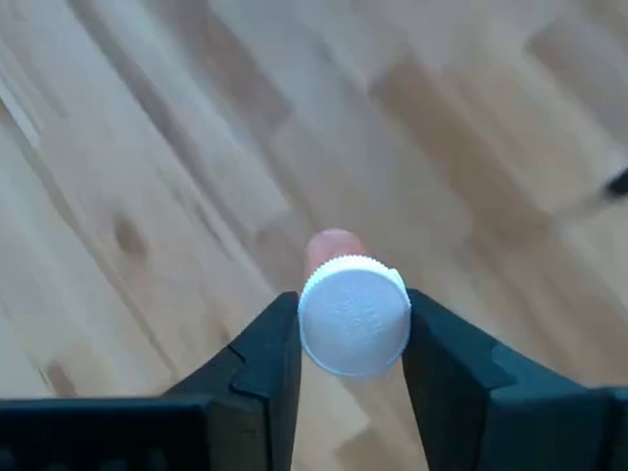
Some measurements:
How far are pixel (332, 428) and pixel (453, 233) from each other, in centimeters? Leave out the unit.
14.7
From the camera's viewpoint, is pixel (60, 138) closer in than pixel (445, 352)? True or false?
False.
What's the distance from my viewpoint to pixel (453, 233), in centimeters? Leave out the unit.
27.0
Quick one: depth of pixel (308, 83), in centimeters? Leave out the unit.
29.2
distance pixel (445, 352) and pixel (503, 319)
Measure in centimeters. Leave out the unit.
21.3
